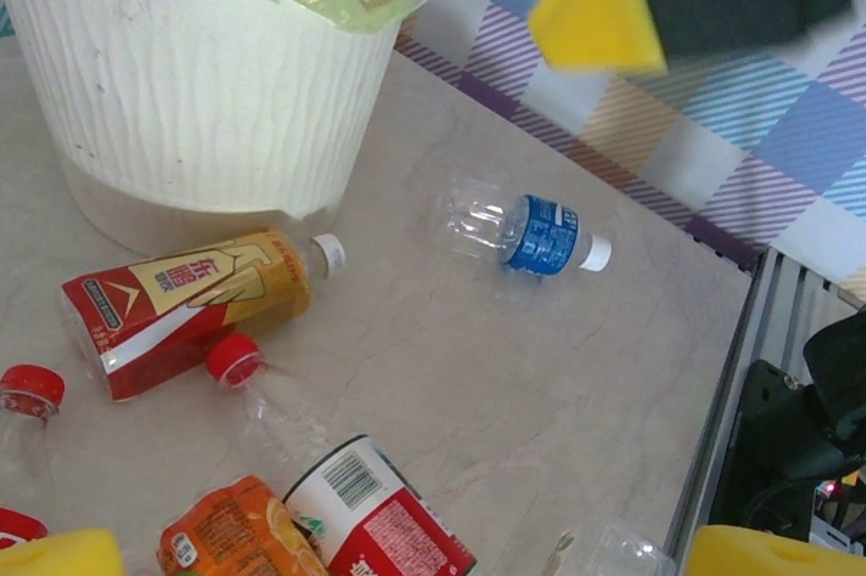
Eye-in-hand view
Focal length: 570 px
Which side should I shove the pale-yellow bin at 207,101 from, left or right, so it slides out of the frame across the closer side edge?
right
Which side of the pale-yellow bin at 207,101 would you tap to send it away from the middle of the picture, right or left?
right
